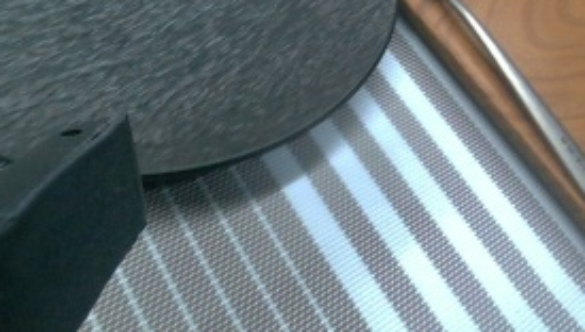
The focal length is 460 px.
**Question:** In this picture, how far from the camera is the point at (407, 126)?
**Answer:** The point at (407, 126) sits 7.6 inches from the camera.

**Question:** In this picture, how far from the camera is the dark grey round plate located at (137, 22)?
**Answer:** The dark grey round plate located at (137, 22) sits 7.6 inches from the camera.

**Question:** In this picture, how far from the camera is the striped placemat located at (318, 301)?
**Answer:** The striped placemat located at (318, 301) sits 6.2 inches from the camera.

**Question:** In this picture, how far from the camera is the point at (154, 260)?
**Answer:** The point at (154, 260) sits 6.4 inches from the camera.

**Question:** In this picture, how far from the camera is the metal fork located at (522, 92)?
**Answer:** The metal fork located at (522, 92) sits 7.7 inches from the camera.

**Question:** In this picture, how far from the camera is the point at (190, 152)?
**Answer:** The point at (190, 152) sits 6.2 inches from the camera.

